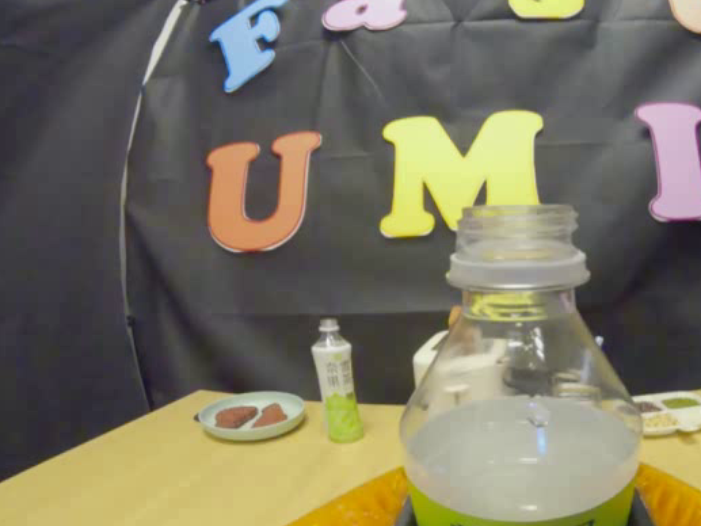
point (404, 365) distance from the small green-and-white bottle at pixel (338, 382):
26.3 centimeters
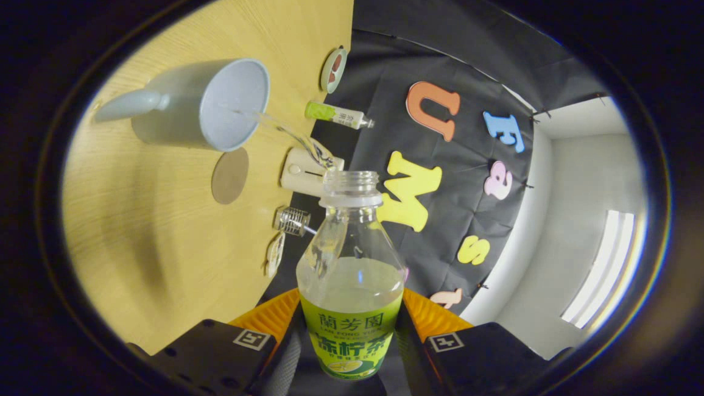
point (353, 254) distance from the tilted bottle at pixel (349, 278):
1.4 centimeters
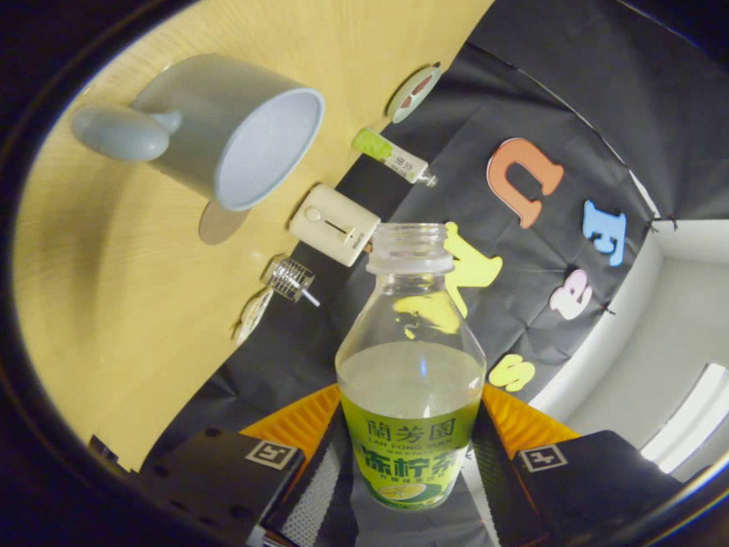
the cream box at pixel (335, 224) distance from point (310, 382):
75.8 centimeters
